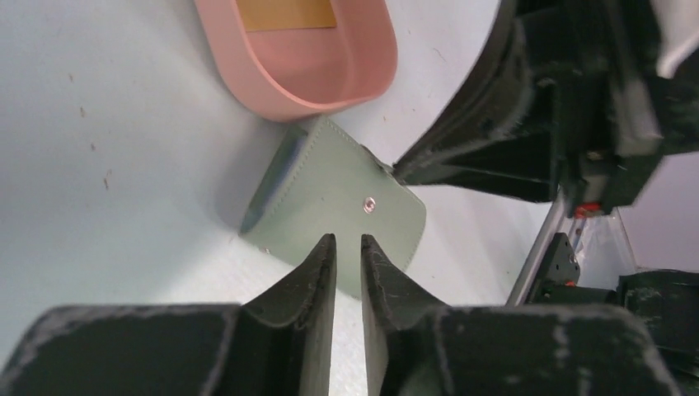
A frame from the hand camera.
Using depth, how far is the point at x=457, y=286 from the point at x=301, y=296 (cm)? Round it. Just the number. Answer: 25
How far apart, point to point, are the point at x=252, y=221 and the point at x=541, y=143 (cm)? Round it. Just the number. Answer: 14
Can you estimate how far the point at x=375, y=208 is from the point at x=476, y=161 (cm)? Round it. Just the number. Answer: 7
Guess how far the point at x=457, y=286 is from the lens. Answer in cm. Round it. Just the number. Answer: 30
